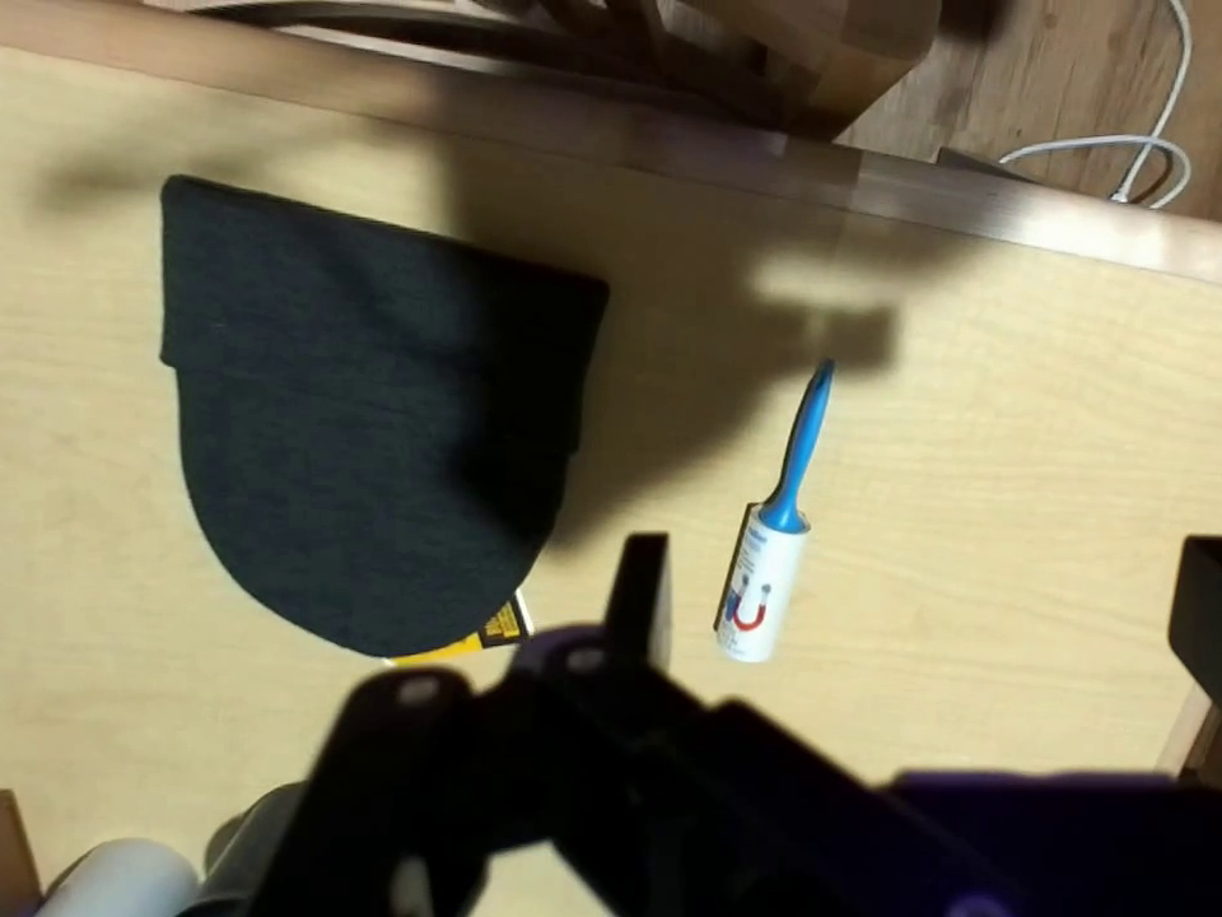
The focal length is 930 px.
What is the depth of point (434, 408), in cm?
44.7
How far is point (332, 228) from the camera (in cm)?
41.8
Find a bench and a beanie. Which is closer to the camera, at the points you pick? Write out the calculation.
Bench: at (1003, 573), depth ≈ 51.3 cm
Beanie: at (368, 419), depth ≈ 44.7 cm
Compare the depths: 44.7 < 51.3
Closer: beanie
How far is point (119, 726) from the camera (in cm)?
53.1
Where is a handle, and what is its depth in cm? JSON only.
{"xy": [800, 447], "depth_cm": 47.2}
